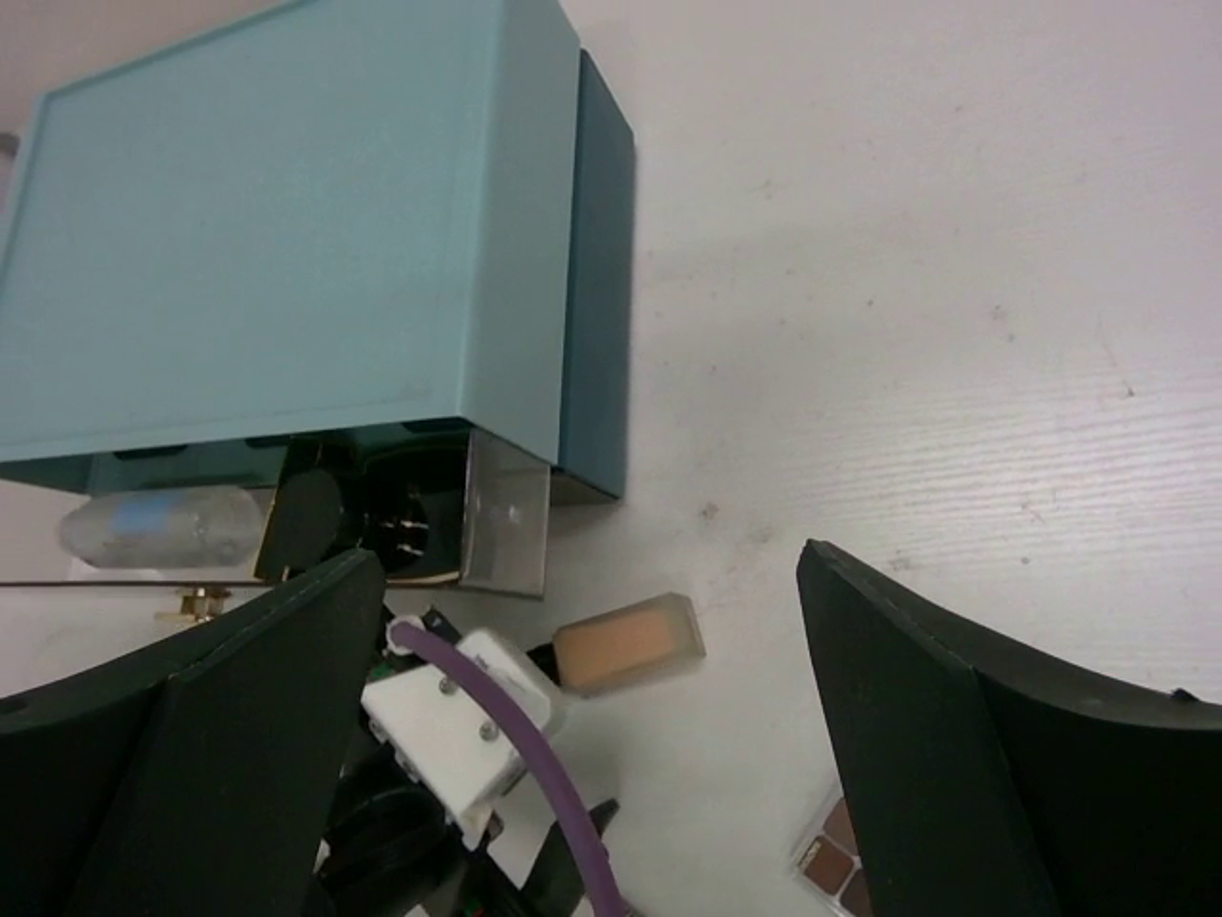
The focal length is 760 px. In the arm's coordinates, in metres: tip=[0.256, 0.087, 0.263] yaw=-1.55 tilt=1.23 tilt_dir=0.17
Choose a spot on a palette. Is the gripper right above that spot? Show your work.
Palette: pixel (825, 860)
Where the gripper would land: (801, 650)
Gap right in the picture ≈ 0.003 m
Gap up in the picture ≈ -0.092 m
Picture right, in the arm's axes = (cos(yaw), sin(yaw)) = (cos(-1.55), sin(-1.55)) = (0.021, -1.000)
Picture up, in the arm's axes = (-sin(yaw), cos(yaw)) = (1.000, 0.021)
Move = gap right · picture right + gap up · picture up = 0.003 · (0.021, -1.000) + (-0.092) · (1.000, 0.021) = (-0.092, -0.005) m
Target = tip + move = (0.256, 0.087) + (-0.092, -0.005) = (0.164, 0.082) m
Length of the move = √((-0.092)² + (-0.005)²) = 0.092 m
Lined up (within 0.02 m)? 0.092 ≥ 0.02, so no
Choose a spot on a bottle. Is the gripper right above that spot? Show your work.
Bottle: pixel (193, 526)
Where the gripper would land: (801, 650)
Gap right in the picture ≈ -0.261 m
Gap up in the picture ≈ 0.059 m
Picture right, in the arm's axes = (cos(yaw), sin(yaw)) = (cos(-1.55), sin(-1.55)) = (0.021, -1.000)
Picture up, in the arm's axes = (-sin(yaw), cos(yaw)) = (1.000, 0.021)
Move = gap right · picture right + gap up · picture up = -0.261 · (0.021, -1.000) + 0.059 · (1.000, 0.021) = (0.054, 0.262) m
Target = tip + move = (0.256, 0.087) + (0.054, 0.262) = (0.310, 0.349) m
Length of the move = √(0.054² + 0.262²) = 0.268 m
Lined up (within 0.02 m)? 0.268 ≥ 0.02, so no
